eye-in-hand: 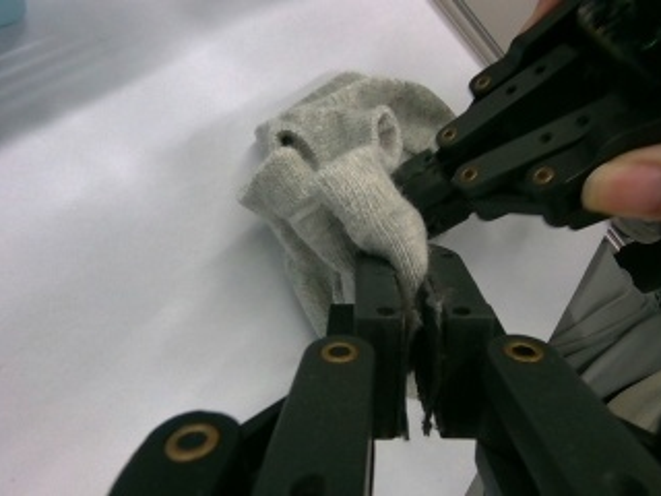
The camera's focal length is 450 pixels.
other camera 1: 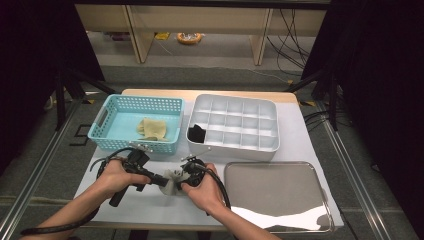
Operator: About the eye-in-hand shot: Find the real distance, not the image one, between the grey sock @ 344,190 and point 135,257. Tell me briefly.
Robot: Roughly 87 millimetres in a straight line.
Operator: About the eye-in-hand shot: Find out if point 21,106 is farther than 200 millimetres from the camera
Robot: No.
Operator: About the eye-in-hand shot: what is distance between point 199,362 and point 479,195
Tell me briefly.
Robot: It comes to 105 millimetres.
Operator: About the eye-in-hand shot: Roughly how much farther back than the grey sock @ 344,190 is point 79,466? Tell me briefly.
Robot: It's 36 millimetres deeper.
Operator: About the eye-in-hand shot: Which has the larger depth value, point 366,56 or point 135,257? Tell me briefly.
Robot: It's point 366,56.
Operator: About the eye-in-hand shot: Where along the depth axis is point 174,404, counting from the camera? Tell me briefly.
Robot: The depth is 145 millimetres.
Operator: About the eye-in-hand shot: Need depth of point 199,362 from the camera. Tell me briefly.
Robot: I'd estimate 151 millimetres.
